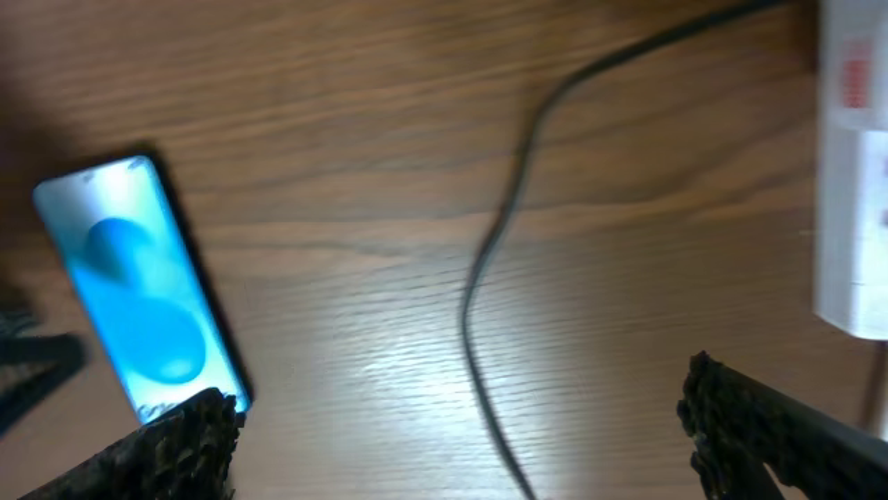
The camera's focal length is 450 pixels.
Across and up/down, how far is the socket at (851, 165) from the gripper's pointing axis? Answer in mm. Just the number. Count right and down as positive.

177, -23

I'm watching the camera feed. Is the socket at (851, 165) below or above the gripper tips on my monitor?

above

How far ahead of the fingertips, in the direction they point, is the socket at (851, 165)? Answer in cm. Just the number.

11.9

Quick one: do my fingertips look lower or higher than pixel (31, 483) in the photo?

higher

